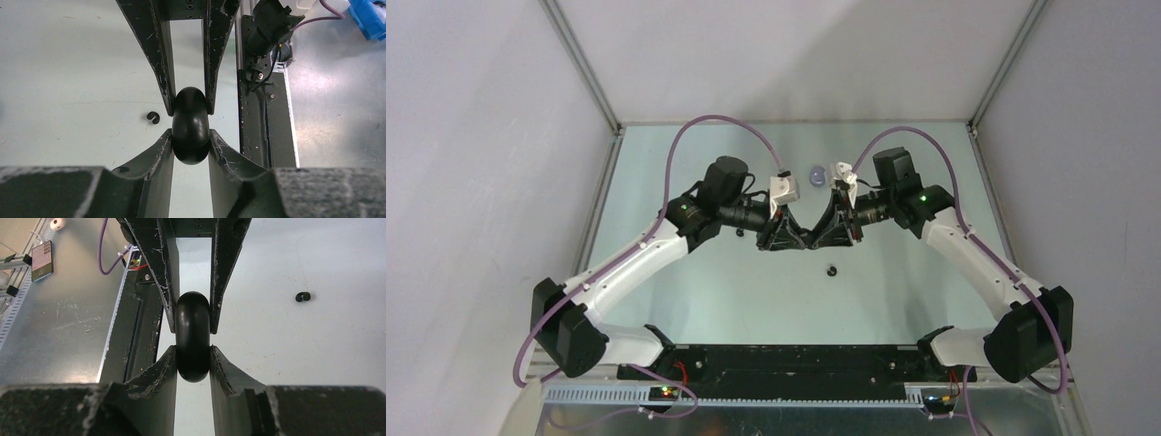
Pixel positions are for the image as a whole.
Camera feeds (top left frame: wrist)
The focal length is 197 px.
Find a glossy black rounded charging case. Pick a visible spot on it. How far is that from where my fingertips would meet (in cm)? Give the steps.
Where the fingertips would meet: at (192, 134), depth ≈ 14.9 cm
Glossy black rounded charging case: at (190, 125), depth ≈ 12.1 cm
Forward = object depth − fingertip depth = 12.1 − 14.9 = -2.8 cm
Right of the fingertips ≈ -0.1 cm
Down from the fingertips ≈ -0.9 cm
Distance = √(forward² + right² + down²) = √((-2.8)² + (-0.1)² + (-0.9)²) = 2.9 cm
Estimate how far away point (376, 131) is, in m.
0.484
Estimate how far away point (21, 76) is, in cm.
37.0
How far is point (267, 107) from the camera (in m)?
0.444
